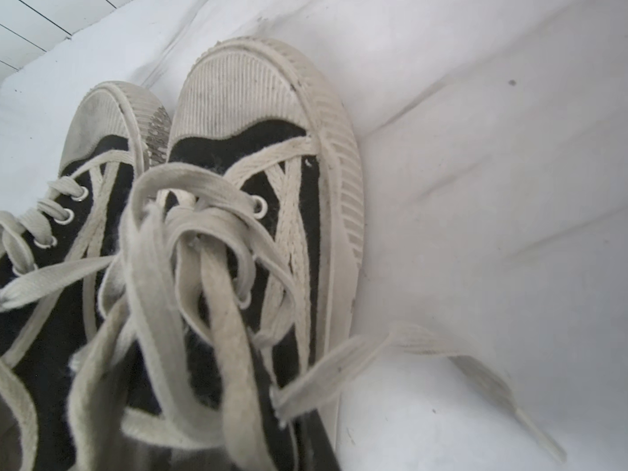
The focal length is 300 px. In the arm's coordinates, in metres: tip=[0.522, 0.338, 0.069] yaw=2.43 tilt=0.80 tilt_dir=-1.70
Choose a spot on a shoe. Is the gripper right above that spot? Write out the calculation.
Shoe: at (22, 318)
Going straight down, the gripper lands at: (336, 383)
Error right in the image ≈ -0.105 m
Error up in the image ≈ 0.026 m
Image right, in the arm's axes = (cos(yaw), sin(yaw)) = (cos(2.43), sin(2.43)) = (-0.757, 0.653)
Image up, in the arm's axes = (-sin(yaw), cos(yaw)) = (-0.653, -0.757)
Move = error right * image right + error up * image up = -0.105 * (-0.757, 0.653) + 0.026 * (-0.653, -0.757) = (0.063, -0.088) m
Target = tip + move = (0.522, 0.338) + (0.063, -0.088) = (0.585, 0.250) m
Length of the move = sqrt(0.063^2 + (-0.088)^2) = 0.108 m
Lined up (within 0.02 m)? 0.108 >= 0.02, so no
